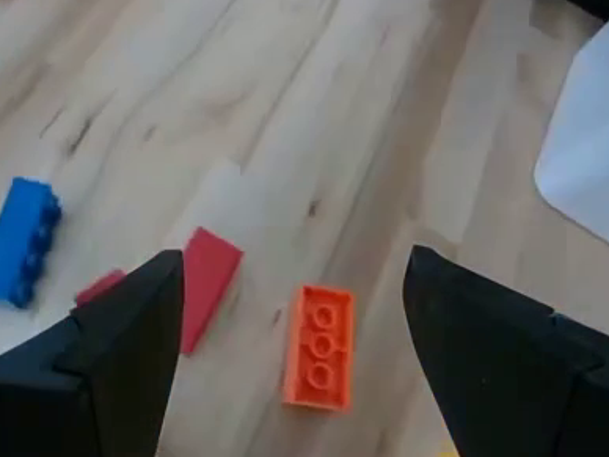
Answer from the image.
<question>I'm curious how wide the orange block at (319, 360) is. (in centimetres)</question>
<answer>About 3.6 centimetres, judging by the image.</answer>
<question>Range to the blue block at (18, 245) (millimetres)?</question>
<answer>259 millimetres, roughly.</answer>
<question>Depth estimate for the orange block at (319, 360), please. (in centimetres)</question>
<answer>The depth is 28.3 centimetres.</answer>
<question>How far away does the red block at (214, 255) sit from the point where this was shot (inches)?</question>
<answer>The depth is 11.1 inches.</answer>
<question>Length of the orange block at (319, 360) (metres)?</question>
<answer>It comes to about 0.065 metres.</answer>
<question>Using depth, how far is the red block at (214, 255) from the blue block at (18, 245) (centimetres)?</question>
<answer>About 10.2 centimetres.</answer>
